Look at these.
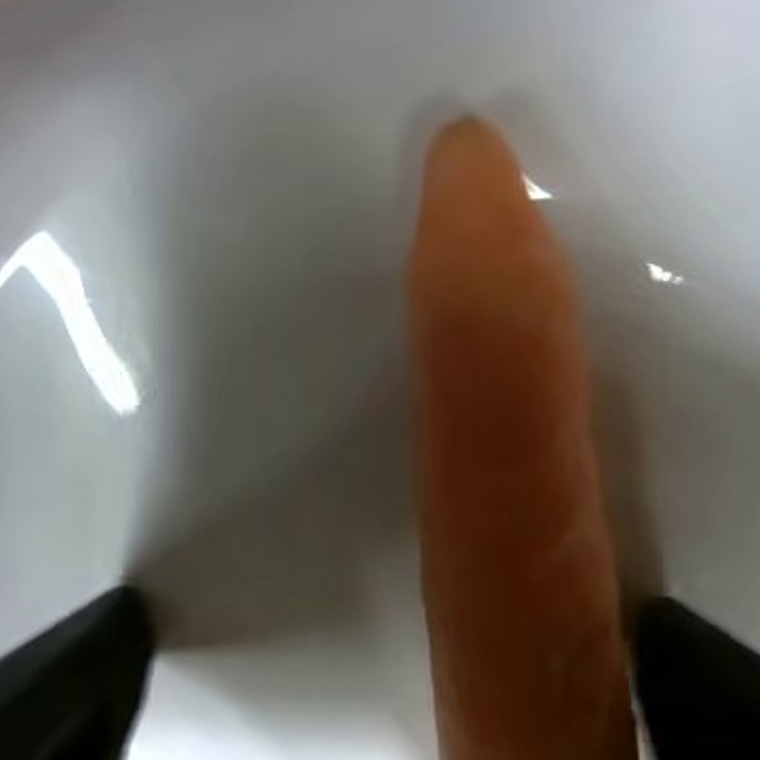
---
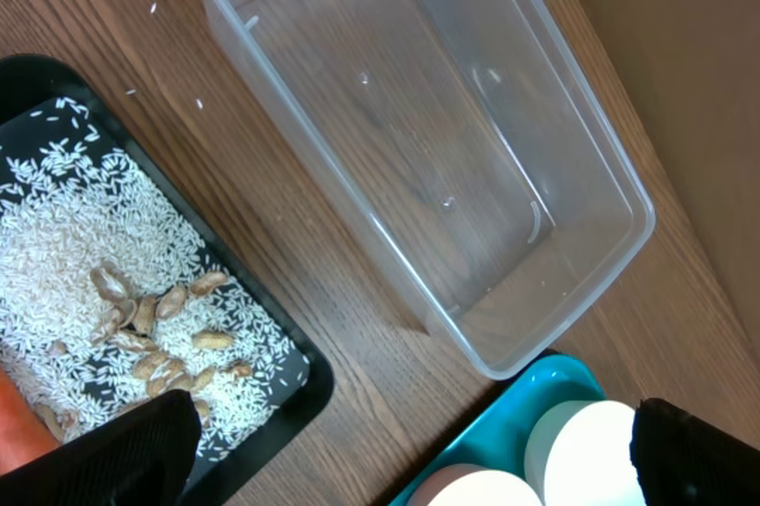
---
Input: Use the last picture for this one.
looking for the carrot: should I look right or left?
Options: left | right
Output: left
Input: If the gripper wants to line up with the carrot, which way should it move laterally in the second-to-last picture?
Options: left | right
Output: right
